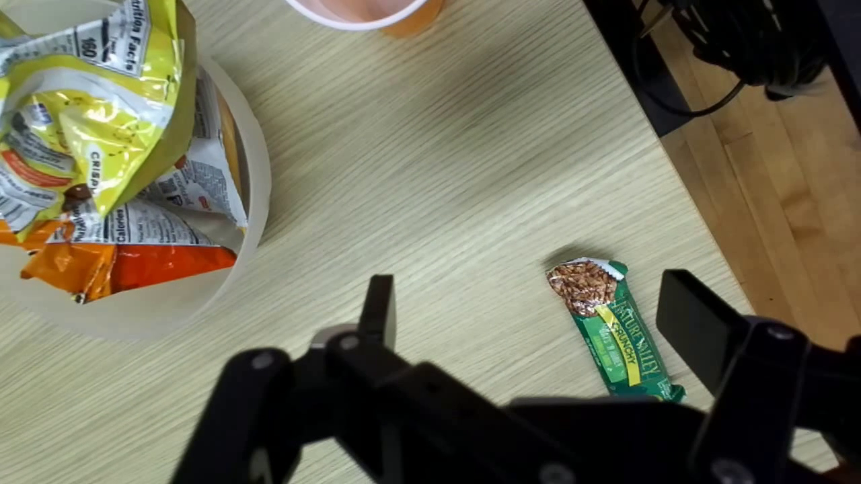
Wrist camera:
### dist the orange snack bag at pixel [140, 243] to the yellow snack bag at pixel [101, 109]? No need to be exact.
83 millimeters

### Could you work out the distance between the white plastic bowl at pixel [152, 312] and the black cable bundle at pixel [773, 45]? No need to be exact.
487 millimeters

